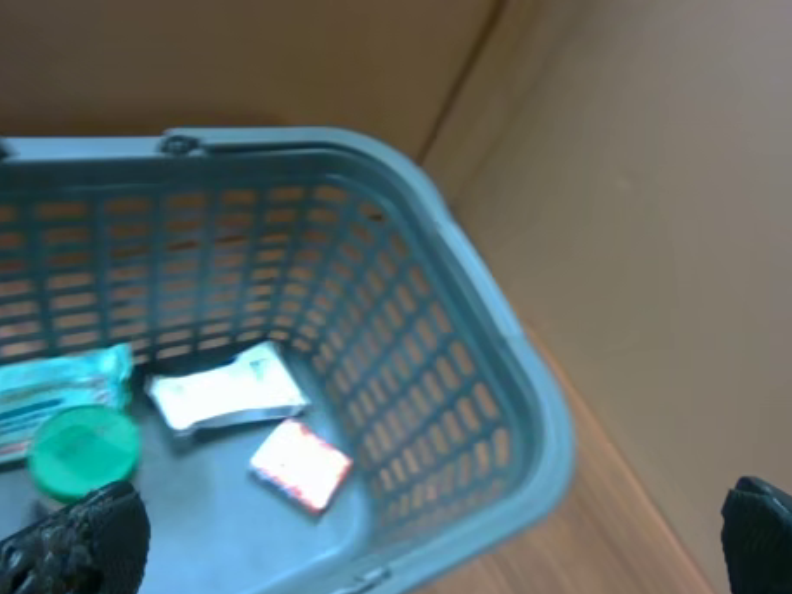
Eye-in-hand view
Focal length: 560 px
Which way the green packet near <4, 399> moves to reach the basket near <191, 243>, left or right in the image: right.
From the camera's view, relative to the small red packet near <295, 461>, the green packet near <4, 399> is on the left.
In image terms, the vertical direction the basket near <191, 243> must move to reach the small red packet near <295, 461> is down.
Sliding the green packet near <4, 399> over to the basket near <191, 243> would move it in the image in this vertical direction: up.
